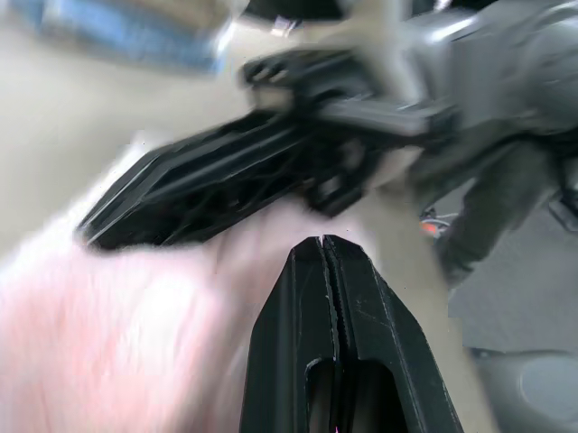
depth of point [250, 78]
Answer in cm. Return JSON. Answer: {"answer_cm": 12.5}
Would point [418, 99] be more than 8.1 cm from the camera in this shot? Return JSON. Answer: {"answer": true}
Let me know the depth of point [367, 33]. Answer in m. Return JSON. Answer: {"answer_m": 0.115}
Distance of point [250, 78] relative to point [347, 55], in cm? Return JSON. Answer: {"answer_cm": 3.4}
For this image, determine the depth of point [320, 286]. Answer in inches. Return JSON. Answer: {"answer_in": 2.7}
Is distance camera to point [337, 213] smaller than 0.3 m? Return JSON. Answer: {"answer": true}
